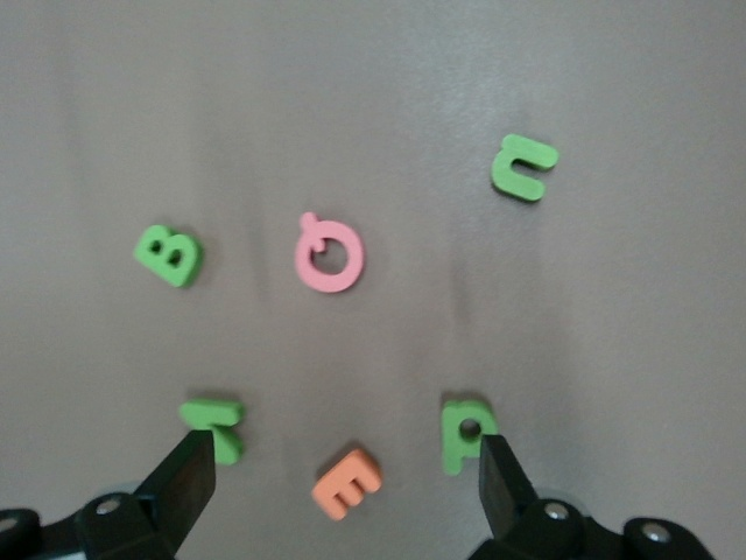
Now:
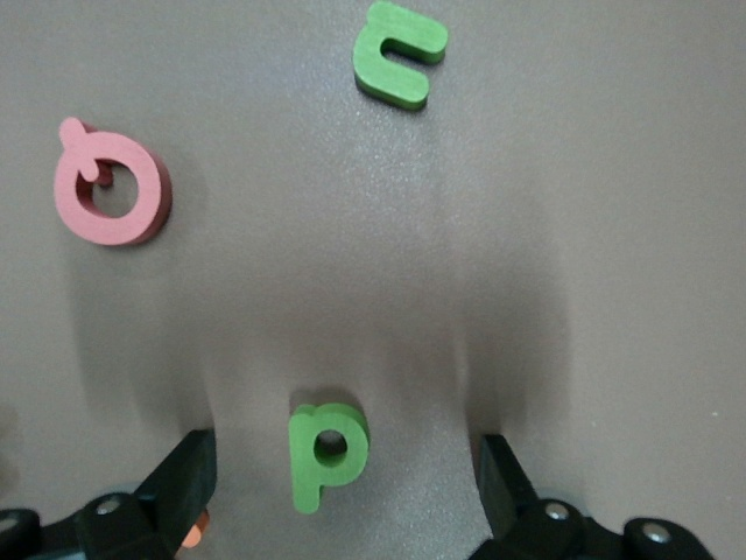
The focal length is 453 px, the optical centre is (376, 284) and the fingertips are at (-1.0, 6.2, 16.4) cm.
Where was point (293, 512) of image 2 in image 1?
[441, 474]
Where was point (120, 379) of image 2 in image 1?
[327, 378]
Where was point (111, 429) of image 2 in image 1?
[321, 411]
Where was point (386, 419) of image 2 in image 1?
[508, 413]
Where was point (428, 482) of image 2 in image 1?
[538, 459]
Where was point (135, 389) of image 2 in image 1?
[337, 385]
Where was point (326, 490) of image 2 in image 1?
[466, 460]
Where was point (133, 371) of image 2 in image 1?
[337, 373]
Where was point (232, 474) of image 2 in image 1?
[401, 445]
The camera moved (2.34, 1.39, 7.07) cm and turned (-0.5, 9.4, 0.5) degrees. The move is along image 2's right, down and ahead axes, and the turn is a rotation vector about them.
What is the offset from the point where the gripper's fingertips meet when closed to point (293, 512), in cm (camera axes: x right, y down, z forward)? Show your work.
In image 1: (441, 474)
Lens distortion: small
With the camera's turn undone = (441, 474) rotated by (0.5, -9.4, -0.5) degrees = (368, 467)
Disparity in x = 368 - 293 = 75 px
Pixels from centre = 368 - 376 = -8 px
Depth = (focal length * move right - pixels from centre * move ahead) / disparity = (453 * 2.34 - (-8) * 7.07) / 75 = (1060.02 - (-56.56)) / 75 = 1116.58 / 75 = 14.9 cm
Right of the camera = (x - centre x) * depth / focal length = (293 - 376) * 14.9 / 453 = -2.7 cm
Down from the camera = (y - centre y) * depth / focal length = (512 - 284) * 14.9 / 453 = 7.5 cm
From the fingertips = (right, down, depth) - fingertips = (-2.7, 7.5, 14.9) - (-1.0, 6.2, 16.4) = (-1.7, 1.3, -1.5) cm
If I closed now, would that point be between the fingertips? maybe
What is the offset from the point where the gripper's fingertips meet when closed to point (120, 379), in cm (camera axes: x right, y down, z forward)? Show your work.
In image 1: (327, 378)
Lens distortion: small
With the camera's turn undone = (327, 378) rotated by (0.5, -9.4, -0.5) degrees = (251, 378)
Disparity in x = 251 - 120 = 131 px
Pixels from centre = 251 - 376 = -125 px
Depth = (focal length * move right - pixels from centre * move ahead) / disparity = (453 * 2.34 - (-125) * 7.07) / 131 = (1060.02 - (-883.75)) / 131 = 1943.77 / 131 = 14.8 cm
Right of the camera = (x - centre x) * depth / focal length = (120 - 376) * 14.8 / 453 = -8.4 cm
Down from the camera = (y - centre y) * depth / focal length = (379 - 284) * 14.8 / 453 = 3.1 cm
From the fingertips = (right, down, depth) - fingertips = (-8.4, 3.1, 14.8) - (-1.0, 6.2, 16.4) = (-7.4, -3.1, -1.6) cm
If I closed now, would that point be between the fingertips? no
